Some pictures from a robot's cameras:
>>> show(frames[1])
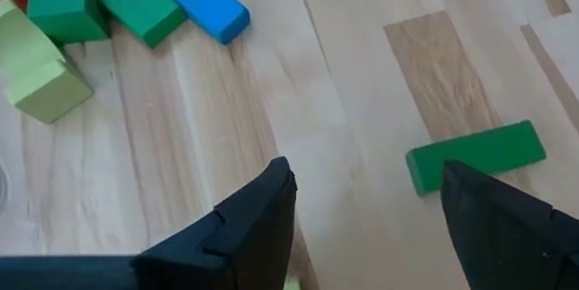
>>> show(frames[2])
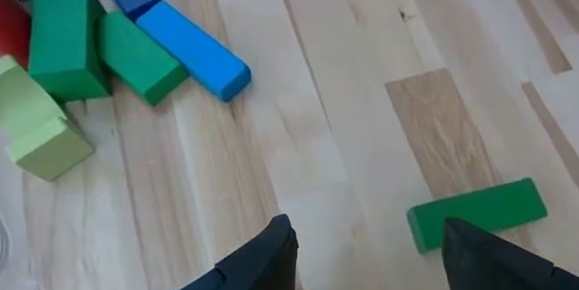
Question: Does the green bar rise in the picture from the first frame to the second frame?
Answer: no

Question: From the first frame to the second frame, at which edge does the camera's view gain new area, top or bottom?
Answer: top

